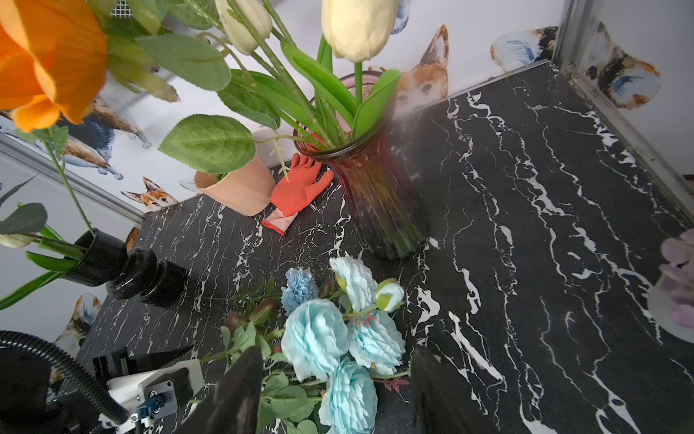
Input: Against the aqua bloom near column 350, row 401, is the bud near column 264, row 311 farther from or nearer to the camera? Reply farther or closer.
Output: farther
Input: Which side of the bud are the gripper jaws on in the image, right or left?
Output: right
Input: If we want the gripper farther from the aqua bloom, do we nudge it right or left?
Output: left
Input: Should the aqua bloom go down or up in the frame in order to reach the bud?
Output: up
